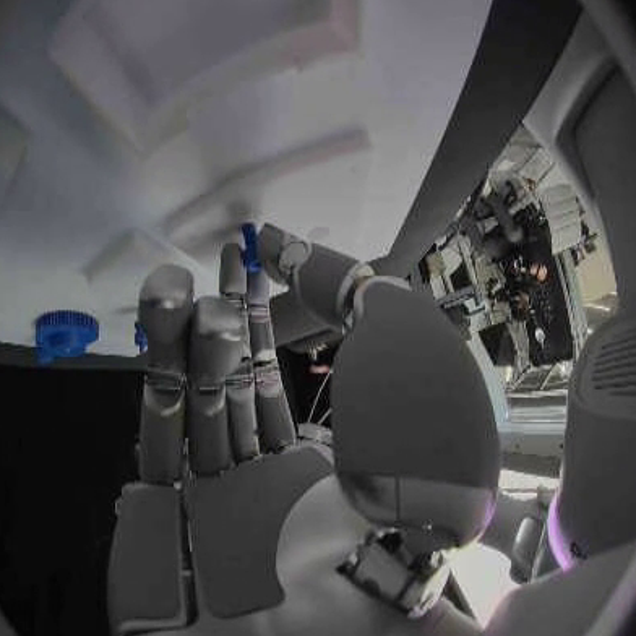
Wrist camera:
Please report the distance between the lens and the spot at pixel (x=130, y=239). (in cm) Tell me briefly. I'd say 8.7 centimeters.
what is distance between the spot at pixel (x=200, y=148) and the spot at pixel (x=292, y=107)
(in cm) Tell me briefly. It comes to 3.8 centimeters.
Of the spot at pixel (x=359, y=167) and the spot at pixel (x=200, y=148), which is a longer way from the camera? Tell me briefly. My answer is the spot at pixel (x=359, y=167).
